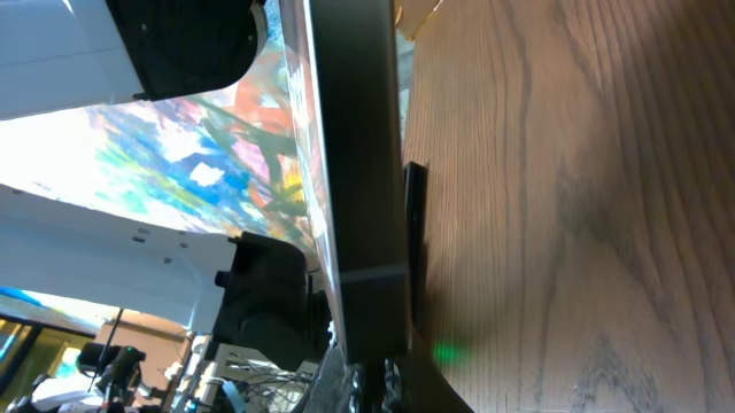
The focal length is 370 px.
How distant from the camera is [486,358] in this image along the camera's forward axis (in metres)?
0.25

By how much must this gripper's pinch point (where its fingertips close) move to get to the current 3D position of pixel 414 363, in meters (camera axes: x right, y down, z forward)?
(0.009, -0.006, -0.026)

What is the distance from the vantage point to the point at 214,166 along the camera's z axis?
119.2 cm

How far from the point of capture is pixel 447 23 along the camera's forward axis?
559mm

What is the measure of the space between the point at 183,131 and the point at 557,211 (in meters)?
1.07

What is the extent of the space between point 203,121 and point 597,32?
97.2 centimetres

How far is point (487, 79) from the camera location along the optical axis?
15.42 inches

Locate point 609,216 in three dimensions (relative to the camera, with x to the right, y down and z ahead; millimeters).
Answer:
(140, 7, 210)

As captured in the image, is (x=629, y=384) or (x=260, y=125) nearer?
(x=629, y=384)

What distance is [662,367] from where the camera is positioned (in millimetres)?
162

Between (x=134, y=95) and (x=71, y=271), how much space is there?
0.13 metres

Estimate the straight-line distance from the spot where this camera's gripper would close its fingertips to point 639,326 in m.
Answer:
0.16

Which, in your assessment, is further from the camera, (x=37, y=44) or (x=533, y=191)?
(x=533, y=191)

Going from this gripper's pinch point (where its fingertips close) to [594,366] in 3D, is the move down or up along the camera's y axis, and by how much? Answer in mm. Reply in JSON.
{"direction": "down", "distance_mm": 48}

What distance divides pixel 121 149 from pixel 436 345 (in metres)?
1.26

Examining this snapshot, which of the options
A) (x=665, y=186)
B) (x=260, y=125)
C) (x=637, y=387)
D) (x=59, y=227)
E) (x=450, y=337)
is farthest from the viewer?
(x=260, y=125)

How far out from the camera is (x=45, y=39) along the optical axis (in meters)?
0.17

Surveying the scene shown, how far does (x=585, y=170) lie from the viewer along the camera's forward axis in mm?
237

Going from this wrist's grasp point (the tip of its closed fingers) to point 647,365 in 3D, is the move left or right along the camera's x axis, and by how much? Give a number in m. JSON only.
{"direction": "right", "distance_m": 0.129}

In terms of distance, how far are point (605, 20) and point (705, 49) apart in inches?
3.49

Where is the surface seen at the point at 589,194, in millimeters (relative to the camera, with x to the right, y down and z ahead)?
(139, -6, 227)

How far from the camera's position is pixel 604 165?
22.6 cm

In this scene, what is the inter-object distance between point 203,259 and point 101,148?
1212 millimetres

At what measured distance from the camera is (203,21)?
17.6 centimetres

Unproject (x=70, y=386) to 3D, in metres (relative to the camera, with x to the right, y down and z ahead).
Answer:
(-0.839, 0.519, 1.055)

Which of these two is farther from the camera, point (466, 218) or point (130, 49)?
point (466, 218)

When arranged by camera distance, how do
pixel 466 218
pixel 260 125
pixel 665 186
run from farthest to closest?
pixel 260 125
pixel 466 218
pixel 665 186
